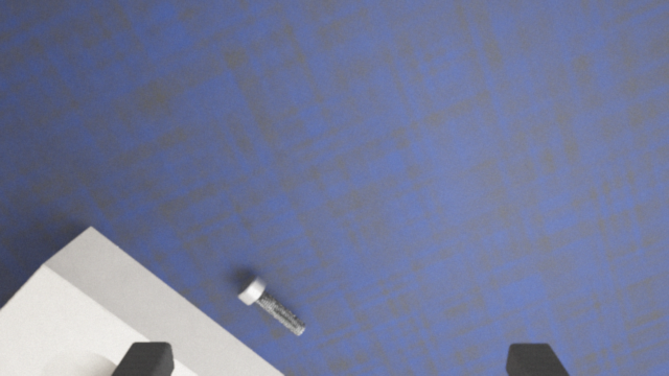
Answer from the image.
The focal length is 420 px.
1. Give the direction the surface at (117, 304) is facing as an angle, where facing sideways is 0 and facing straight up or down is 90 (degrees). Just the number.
0
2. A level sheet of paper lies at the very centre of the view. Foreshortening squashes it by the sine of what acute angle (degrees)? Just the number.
72
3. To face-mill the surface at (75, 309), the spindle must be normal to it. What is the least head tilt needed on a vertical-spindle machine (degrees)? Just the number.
0
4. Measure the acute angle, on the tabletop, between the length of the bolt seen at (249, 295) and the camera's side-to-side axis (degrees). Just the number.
46
